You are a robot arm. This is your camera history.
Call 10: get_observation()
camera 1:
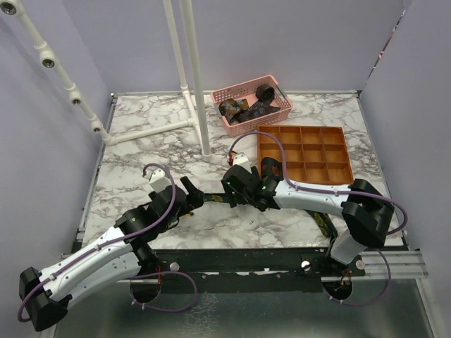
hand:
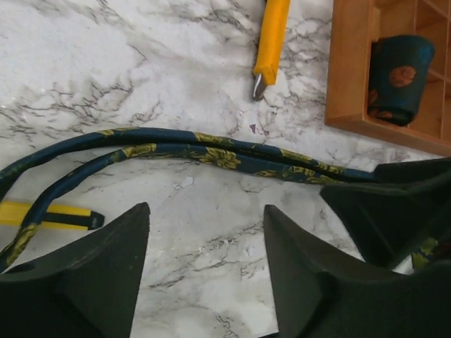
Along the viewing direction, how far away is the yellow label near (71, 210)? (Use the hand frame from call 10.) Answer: around 8.2 inches
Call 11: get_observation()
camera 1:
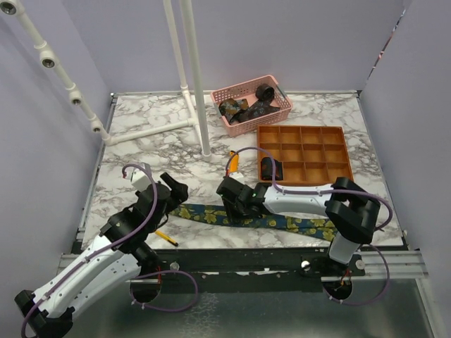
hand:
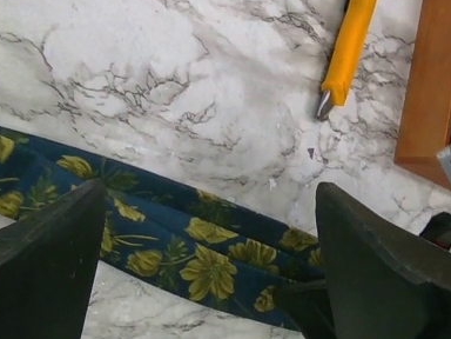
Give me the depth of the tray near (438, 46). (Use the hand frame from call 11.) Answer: around 16.5 inches
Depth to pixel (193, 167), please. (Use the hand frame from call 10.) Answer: around 10.5 inches
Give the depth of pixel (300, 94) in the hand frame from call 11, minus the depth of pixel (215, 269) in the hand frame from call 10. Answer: 3.2 inches
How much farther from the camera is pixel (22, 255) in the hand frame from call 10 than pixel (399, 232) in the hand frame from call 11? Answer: 3.9 inches
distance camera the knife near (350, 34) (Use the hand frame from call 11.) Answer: around 14.4 inches
